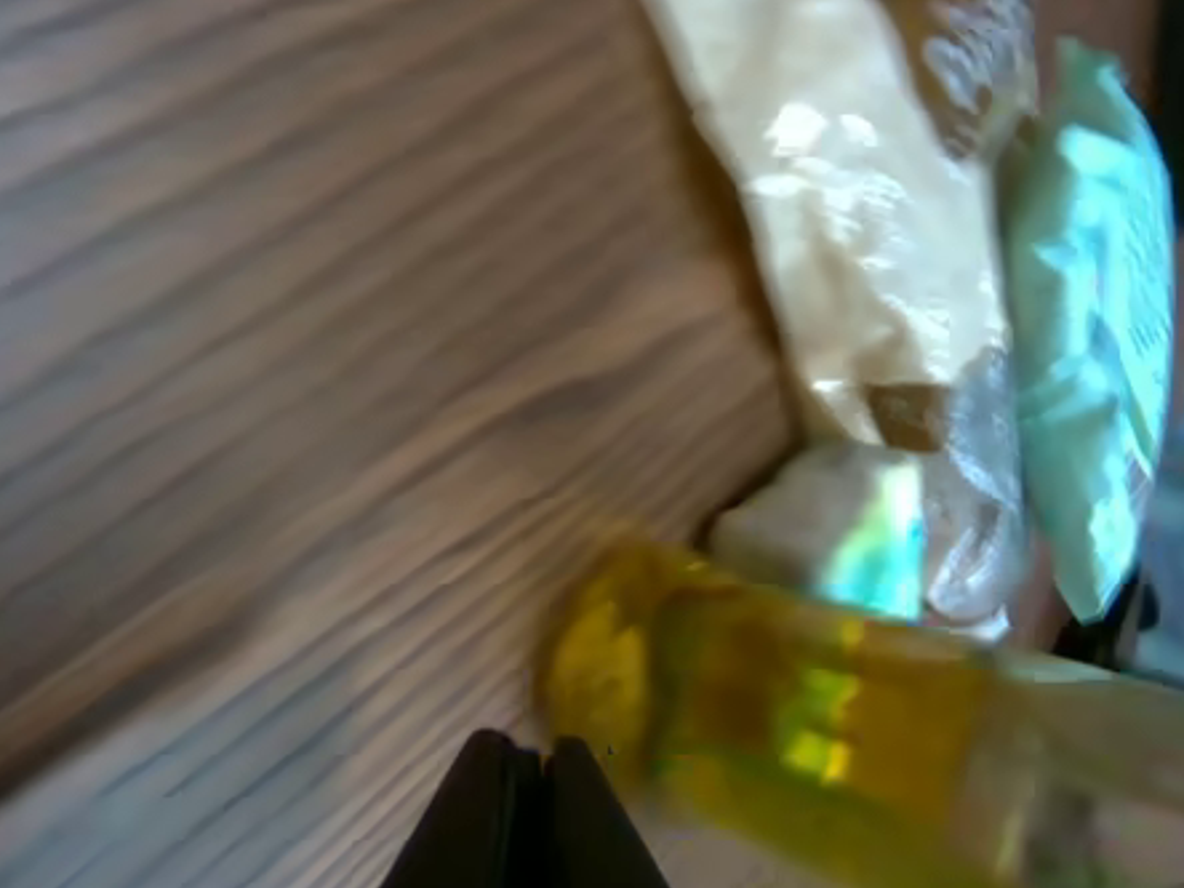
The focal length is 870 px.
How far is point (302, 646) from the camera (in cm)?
10.9
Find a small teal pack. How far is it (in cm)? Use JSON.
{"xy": [1089, 212], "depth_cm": 17.5}
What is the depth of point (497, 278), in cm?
12.4
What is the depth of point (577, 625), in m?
0.15
